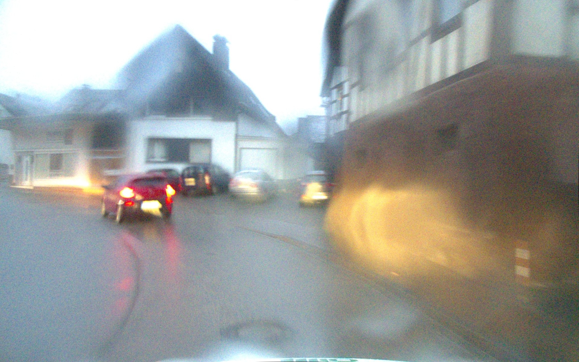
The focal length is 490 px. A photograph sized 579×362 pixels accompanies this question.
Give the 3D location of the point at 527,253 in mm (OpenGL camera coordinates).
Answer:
(3047, -938, -6365)

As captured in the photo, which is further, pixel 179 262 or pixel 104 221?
pixel 104 221

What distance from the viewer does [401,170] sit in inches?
379

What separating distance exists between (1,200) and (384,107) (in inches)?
1411

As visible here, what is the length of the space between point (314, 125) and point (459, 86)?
67127 mm

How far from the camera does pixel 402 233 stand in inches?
373

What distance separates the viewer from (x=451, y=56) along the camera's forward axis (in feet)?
25.6

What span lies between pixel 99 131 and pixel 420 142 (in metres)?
27.1

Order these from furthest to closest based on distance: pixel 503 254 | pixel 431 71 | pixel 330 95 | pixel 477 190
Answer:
pixel 330 95
pixel 431 71
pixel 477 190
pixel 503 254

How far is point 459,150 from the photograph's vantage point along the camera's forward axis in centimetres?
765

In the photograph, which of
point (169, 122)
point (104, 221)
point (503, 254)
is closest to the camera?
point (503, 254)

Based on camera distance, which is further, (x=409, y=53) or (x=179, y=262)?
(x=409, y=53)

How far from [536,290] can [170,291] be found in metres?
4.88

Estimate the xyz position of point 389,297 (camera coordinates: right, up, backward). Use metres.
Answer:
(1.25, -1.50, -6.43)

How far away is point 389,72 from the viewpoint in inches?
407

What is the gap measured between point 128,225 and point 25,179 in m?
25.4

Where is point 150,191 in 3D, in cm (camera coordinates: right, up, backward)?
(-429, -38, -1458)

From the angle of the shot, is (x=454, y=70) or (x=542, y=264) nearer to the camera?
(x=542, y=264)

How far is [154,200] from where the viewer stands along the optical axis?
1456 centimetres

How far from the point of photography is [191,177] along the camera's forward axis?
79.2 feet

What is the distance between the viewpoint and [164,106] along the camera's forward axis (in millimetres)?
29462

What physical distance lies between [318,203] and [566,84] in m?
14.6

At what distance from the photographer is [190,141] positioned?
2929 centimetres
